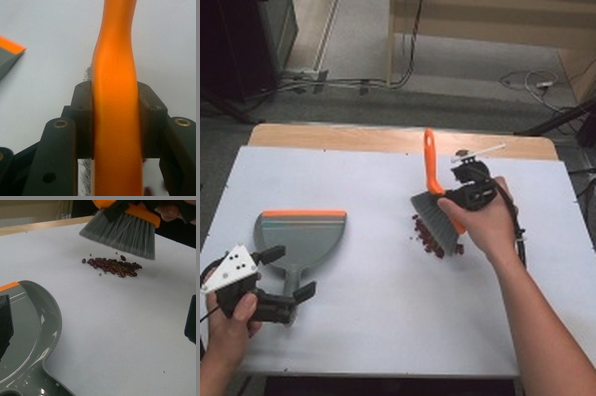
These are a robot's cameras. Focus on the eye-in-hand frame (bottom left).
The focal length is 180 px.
| the raised bristles located at column 123, row 232 to the beans located at column 114, row 265 dist (mm) | 75 |
| the raised bristles located at column 123, row 232 length estimate (mm) | 118 |
| object width the raised bristles located at column 123, row 232 (mm) | 62 |
| depth reading for the beans located at column 114, row 265 (mm) | 366 |
